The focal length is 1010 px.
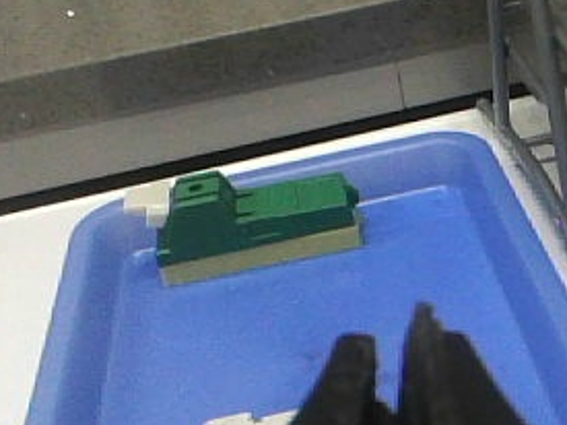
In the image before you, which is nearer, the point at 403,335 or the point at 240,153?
the point at 403,335

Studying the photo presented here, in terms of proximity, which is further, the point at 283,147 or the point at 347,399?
the point at 283,147

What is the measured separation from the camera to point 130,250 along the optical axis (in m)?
0.635

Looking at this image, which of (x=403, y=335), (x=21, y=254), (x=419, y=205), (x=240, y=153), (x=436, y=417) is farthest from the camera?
(x=240, y=153)

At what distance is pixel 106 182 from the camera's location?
73.5 cm

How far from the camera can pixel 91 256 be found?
23.95 inches

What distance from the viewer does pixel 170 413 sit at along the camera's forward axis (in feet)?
1.672

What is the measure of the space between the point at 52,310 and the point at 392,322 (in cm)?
20.9

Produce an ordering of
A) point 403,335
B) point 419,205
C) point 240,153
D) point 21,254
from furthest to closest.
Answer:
point 240,153, point 21,254, point 419,205, point 403,335

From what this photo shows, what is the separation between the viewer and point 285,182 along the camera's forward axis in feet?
2.011

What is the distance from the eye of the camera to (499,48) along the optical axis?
0.619m

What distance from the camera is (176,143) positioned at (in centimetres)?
72.3

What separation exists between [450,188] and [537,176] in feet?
0.194

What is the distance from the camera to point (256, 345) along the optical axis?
1.771 feet

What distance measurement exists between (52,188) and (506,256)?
349 mm

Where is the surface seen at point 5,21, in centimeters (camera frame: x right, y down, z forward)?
(-20.8, -14.5, 79.5)

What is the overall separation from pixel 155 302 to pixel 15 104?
0.190 metres

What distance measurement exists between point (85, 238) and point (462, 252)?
224mm

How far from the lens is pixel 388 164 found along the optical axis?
2.062 feet

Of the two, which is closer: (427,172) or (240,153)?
(427,172)

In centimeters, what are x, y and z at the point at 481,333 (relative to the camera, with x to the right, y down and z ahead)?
(10.0, 6.1, 50.5)

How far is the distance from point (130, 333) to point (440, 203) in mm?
197

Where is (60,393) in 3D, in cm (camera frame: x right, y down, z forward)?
(-10.5, 8.5, 50.3)
